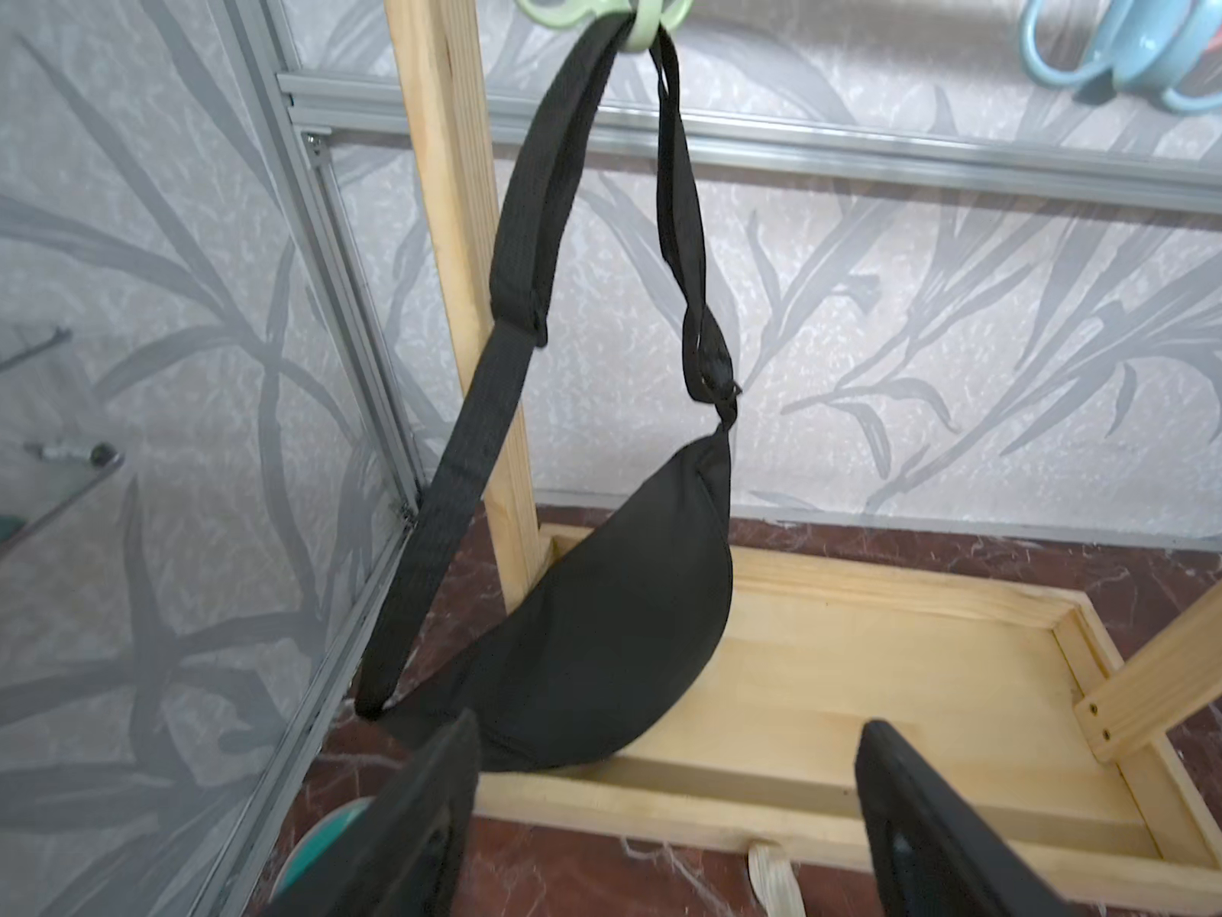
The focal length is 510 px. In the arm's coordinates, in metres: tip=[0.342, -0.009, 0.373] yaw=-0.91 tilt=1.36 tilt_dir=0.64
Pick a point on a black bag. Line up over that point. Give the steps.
Black bag: at (581, 670)
Going straight down, the gripper lands: below the picture
Error right in the picture: about -0.044 m
Error up in the picture: about 0.161 m
Picture right, in the arm's axes = (cos(yaw), sin(yaw)) = (cos(-0.91), sin(-0.91)) = (0.614, -0.790)
Picture up, in the arm's axes = (-sin(yaw), cos(yaw)) = (0.790, 0.614)
Move = error right * picture right + error up * picture up = -0.044 * (0.614, -0.790) + 0.161 * (0.790, 0.614) = (0.100, 0.134) m
New position = tip + move = (0.342, -0.009) + (0.100, 0.134) = (0.442, 0.125) m
Distance to move = sqrt(0.100^2 + 0.134^2) = 0.167 m
Lined up already (within 0.02 m)? 0.167 >= 0.02, so no
